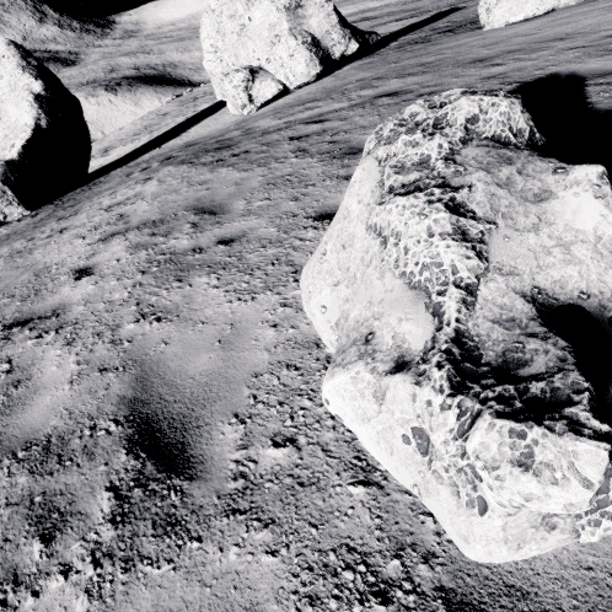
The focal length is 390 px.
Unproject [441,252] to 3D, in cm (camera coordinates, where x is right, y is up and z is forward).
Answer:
(69, 27, 196)

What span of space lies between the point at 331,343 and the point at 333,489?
978mm

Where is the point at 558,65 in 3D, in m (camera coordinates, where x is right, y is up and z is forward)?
(4.76, 4.52, 7.07)

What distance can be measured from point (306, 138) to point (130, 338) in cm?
569

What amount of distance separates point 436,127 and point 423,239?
1.09 m

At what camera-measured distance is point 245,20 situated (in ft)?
53.0

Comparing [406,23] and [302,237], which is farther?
[406,23]

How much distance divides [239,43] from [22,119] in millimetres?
9016

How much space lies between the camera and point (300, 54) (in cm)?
1584

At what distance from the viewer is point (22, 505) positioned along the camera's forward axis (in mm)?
2735

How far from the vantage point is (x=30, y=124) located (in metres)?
15.9

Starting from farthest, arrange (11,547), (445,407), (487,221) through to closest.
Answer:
1. (11,547)
2. (487,221)
3. (445,407)

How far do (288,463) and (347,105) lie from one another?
9721 millimetres

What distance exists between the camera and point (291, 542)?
6.61 feet

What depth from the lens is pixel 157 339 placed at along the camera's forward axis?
12.4ft

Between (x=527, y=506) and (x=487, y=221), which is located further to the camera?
(x=487, y=221)

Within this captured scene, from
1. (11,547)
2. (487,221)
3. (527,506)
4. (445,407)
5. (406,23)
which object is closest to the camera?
(527,506)

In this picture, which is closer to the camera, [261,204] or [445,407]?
[445,407]

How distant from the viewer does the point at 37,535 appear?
2522mm

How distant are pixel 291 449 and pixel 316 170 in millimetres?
4813

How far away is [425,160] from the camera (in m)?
2.48

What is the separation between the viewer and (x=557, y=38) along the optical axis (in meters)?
8.89

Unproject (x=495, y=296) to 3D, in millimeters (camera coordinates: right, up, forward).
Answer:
(931, 46, 1863)
